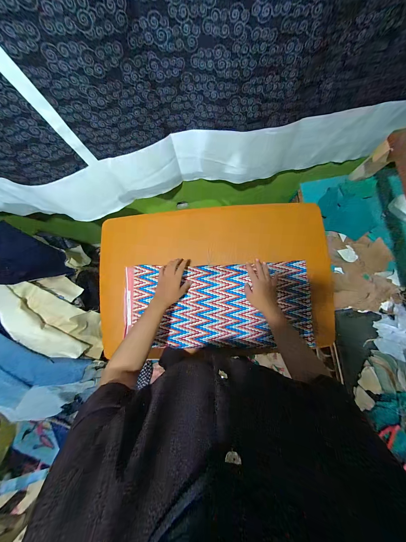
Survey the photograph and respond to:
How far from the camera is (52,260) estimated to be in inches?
31.06

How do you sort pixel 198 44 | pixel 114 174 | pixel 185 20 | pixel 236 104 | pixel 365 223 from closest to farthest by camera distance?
pixel 185 20 < pixel 198 44 < pixel 236 104 < pixel 114 174 < pixel 365 223

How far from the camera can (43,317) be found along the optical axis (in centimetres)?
65.5

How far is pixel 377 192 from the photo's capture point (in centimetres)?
70.4

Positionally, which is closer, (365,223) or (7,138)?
(7,138)

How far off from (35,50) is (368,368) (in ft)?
3.666

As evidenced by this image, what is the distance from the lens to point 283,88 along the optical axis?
0.409 m

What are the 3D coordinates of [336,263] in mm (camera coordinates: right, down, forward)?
(504, -29, 705)

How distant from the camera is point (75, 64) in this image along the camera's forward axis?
0.312 m

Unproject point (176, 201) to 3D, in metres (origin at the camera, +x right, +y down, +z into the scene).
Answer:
(-0.130, -0.348, 0.927)

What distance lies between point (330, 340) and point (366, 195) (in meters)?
0.550

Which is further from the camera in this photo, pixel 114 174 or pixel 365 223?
pixel 365 223

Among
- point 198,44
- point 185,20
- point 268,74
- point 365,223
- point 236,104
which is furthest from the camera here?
point 365,223

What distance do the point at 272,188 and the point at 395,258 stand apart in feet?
1.842

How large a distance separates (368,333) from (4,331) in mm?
1236

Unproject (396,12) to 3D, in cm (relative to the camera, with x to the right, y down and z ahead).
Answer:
(33.2, -44.5, 32.0)

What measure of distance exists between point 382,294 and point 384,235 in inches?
8.58

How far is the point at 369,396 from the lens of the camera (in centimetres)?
62.7

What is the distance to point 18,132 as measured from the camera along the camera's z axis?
0.382 m

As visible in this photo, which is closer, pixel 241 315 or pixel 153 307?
pixel 153 307

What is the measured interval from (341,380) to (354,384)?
37mm

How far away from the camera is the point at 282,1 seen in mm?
285

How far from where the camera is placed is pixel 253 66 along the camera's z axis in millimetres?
363
